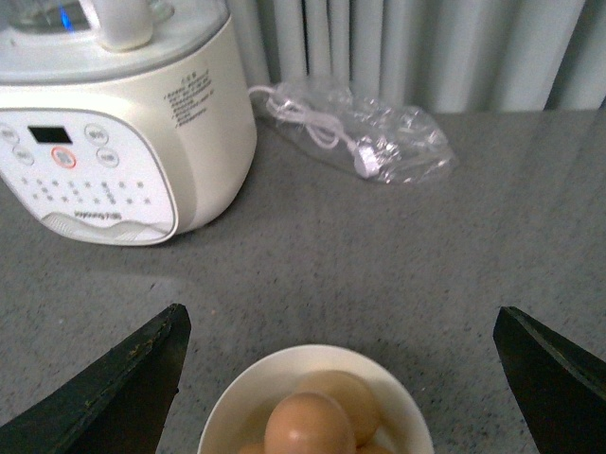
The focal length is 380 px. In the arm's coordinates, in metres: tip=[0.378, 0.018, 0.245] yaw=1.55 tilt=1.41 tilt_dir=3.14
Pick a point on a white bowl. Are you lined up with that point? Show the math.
White bowl: at (237, 421)
Where the gripper would land if lowered vertically: below the picture
Offset right in the picture ≈ -0.060 m
Offset up in the picture ≈ 0.033 m
Picture right, in the arm's axes = (cos(yaw), sin(yaw)) = (cos(1.55), sin(1.55)) = (0.021, 1.000)
Picture up, in the arm's axes = (-sin(yaw), cos(yaw)) = (-1.000, 0.021)
Move = offset right · picture right + offset up · picture up = -0.060 · (0.021, 1.000) + 0.033 · (-1.000, 0.021) = (-0.034, -0.059) m
New position = tip + move = (0.378, 0.018) + (-0.034, -0.059) = (0.344, -0.041) m
Distance to move = √((-0.034)² + (-0.059)²) = 0.068 m
Lined up (within 0.02 m)? 0.068 ≥ 0.02, so no
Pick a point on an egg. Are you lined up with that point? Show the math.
Egg: at (308, 423)
Where the gripper would land if lowered vertically: below the picture
Offset right in the picture ≈ -0.014 m
Offset up in the picture ≈ 0.009 m
Picture right, in the arm's axes = (cos(yaw), sin(yaw)) = (cos(1.55), sin(1.55)) = (0.021, 1.000)
Picture up, in the arm's axes = (-sin(yaw), cos(yaw)) = (-1.000, 0.021)
Move = offset right · picture right + offset up · picture up = -0.014 · (0.021, 1.000) + 0.009 · (-1.000, 0.021) = (-0.009, -0.014) m
New position = tip + move = (0.378, 0.018) + (-0.009, -0.014) = (0.369, 0.004) m
Distance to move = √((-0.009)² + (-0.014)²) = 0.017 m
Lined up (within 0.02 m)? 0.017 < 0.02, so yes
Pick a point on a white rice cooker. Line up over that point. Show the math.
White rice cooker: at (129, 132)
Where the gripper would land if lowered vertically: below the picture
Offset right in the picture ≈ -0.132 m
Offset up in the picture ≈ 0.180 m
Picture right, in the arm's axes = (cos(yaw), sin(yaw)) = (cos(1.55), sin(1.55)) = (0.021, 1.000)
Picture up, in the arm's axes = (-sin(yaw), cos(yaw)) = (-1.000, 0.021)
Move = offset right · picture right + offset up · picture up = -0.132 · (0.021, 1.000) + 0.180 · (-1.000, 0.021) = (-0.183, -0.128) m
New position = tip + move = (0.378, 0.018) + (-0.183, -0.128) = (0.195, -0.110) m
Distance to move = √((-0.183)² + (-0.128)²) = 0.223 m
Lined up to begin with (within 0.02 m)? 0.223 ≥ 0.02, so no
